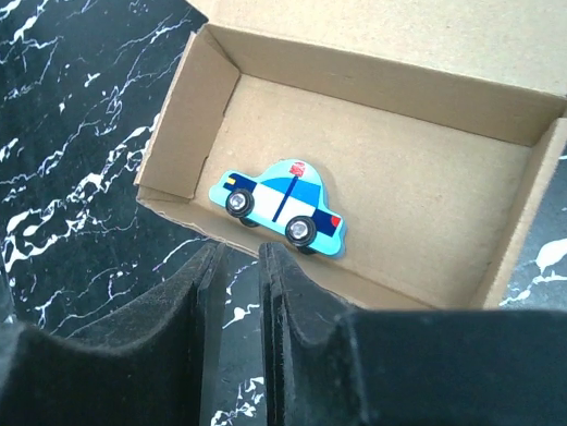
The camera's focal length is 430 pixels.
| camera-to-spot at pixel x=304, y=50 distance | 21.1 centimeters |
| est. distance the spot at pixel x=77, y=255 to the spot at pixel x=262, y=92 | 17.6 centimeters |
| the spot at pixel x=468, y=149 depth | 22.0 centimeters |
| the spot at pixel x=419, y=208 vs the spot at pixel x=262, y=92 farther | the spot at pixel x=262, y=92 |
| range to the spot at pixel x=77, y=255 | 30.1 centimeters |
